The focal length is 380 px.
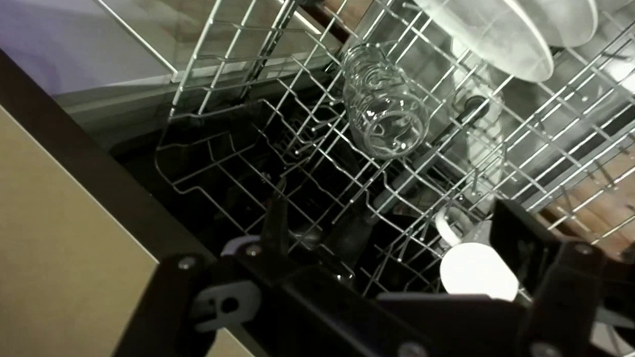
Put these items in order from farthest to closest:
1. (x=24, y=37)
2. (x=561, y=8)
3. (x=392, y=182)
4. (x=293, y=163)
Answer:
1. (x=293, y=163)
2. (x=392, y=182)
3. (x=24, y=37)
4. (x=561, y=8)

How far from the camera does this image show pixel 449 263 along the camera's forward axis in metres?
0.431

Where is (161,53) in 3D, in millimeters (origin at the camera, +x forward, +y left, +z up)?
(502, 206, 166)

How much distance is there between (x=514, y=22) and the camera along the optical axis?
0.986 feet

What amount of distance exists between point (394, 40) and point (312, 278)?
1.442 feet

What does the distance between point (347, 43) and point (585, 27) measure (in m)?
0.274

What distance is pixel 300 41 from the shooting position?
537mm

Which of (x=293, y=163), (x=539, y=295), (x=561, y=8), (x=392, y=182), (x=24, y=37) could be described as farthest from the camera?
(x=293, y=163)

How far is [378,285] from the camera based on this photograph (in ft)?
1.782

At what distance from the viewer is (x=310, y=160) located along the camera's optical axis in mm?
580

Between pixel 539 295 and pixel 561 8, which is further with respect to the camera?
pixel 561 8

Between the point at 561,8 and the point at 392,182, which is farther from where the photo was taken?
the point at 392,182

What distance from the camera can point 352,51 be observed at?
0.459 m

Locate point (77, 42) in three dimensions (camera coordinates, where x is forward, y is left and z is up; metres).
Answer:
(0.430, 0.271, 0.153)

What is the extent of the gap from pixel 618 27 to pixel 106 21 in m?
0.579

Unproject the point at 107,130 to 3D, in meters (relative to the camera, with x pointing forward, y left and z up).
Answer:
(0.439, 0.242, 0.055)

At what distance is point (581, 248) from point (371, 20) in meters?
0.419

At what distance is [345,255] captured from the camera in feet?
1.662

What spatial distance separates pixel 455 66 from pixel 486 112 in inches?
2.74

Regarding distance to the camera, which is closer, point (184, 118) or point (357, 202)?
point (184, 118)

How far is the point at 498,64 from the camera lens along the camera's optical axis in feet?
1.328

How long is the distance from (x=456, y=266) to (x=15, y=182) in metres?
0.442

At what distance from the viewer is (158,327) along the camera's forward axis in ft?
0.277
